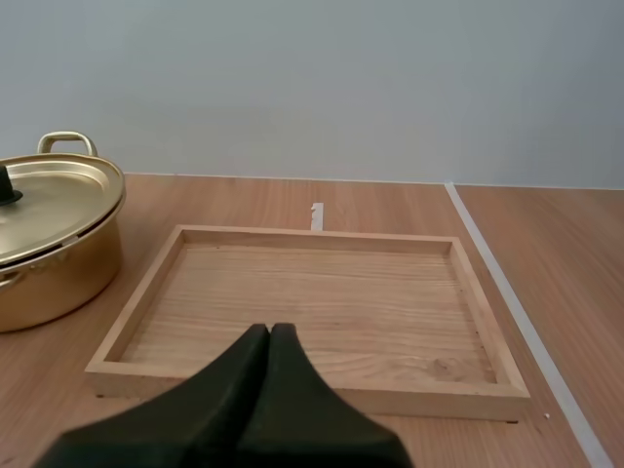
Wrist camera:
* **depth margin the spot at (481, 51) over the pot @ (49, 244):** 14.2 cm
